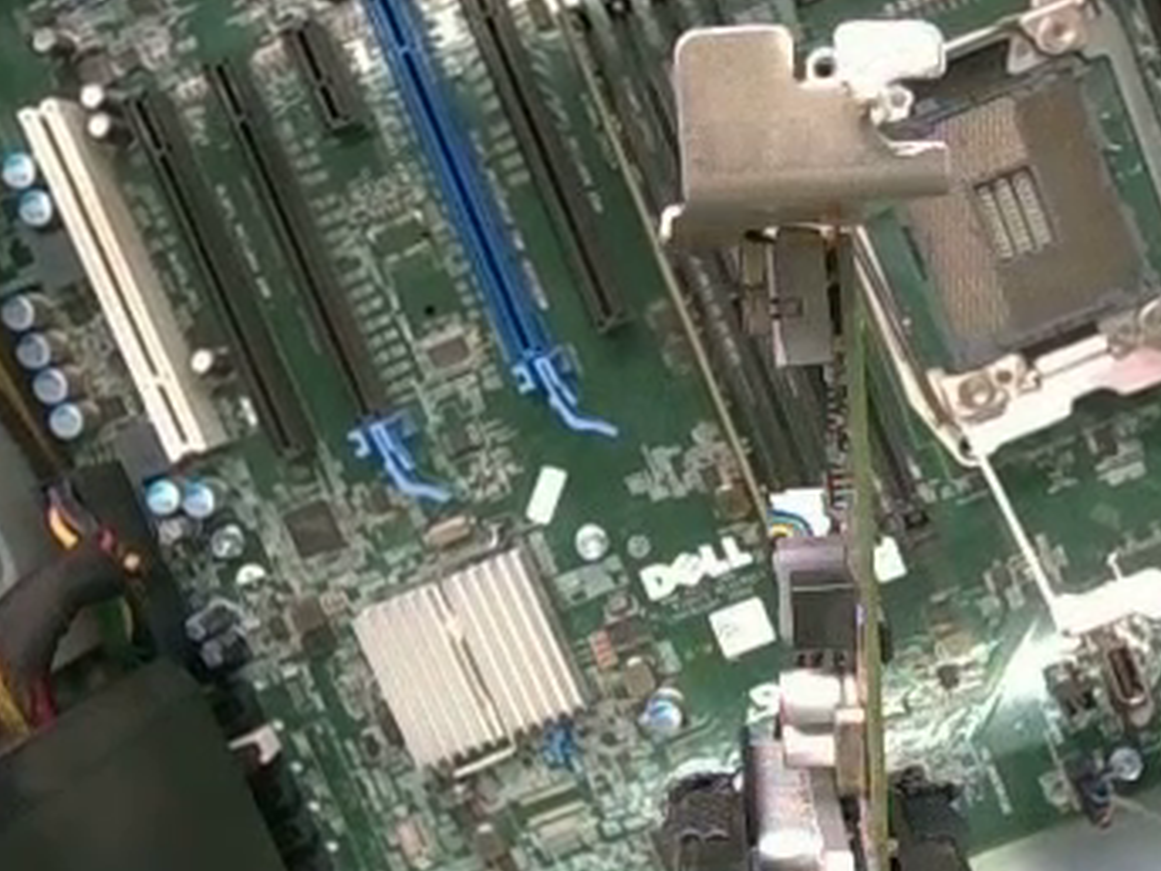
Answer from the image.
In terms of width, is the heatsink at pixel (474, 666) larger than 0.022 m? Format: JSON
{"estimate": true}
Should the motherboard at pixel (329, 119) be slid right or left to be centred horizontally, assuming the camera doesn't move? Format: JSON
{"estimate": "right"}
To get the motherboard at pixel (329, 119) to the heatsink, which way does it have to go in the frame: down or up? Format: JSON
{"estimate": "down"}
